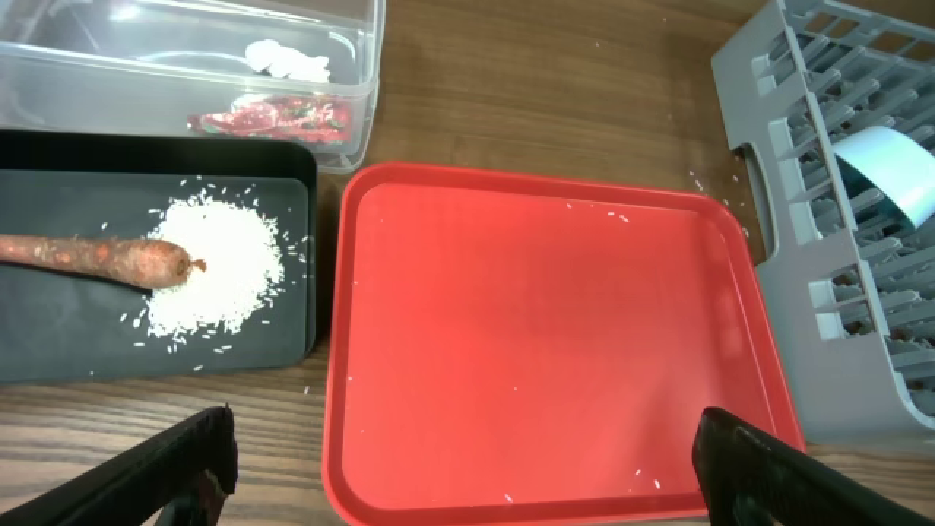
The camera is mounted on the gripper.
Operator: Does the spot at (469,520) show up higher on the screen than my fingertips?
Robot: no
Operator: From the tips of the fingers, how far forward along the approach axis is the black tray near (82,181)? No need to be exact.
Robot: 29 centimeters
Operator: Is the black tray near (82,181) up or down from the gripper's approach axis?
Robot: down
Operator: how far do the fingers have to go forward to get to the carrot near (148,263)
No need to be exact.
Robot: 22 centimeters
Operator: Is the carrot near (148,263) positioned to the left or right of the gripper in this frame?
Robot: left
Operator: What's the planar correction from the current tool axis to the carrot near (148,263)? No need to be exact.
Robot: left 22 centimeters, down 7 centimeters
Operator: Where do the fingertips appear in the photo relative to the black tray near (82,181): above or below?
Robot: below
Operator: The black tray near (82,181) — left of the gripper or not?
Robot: yes
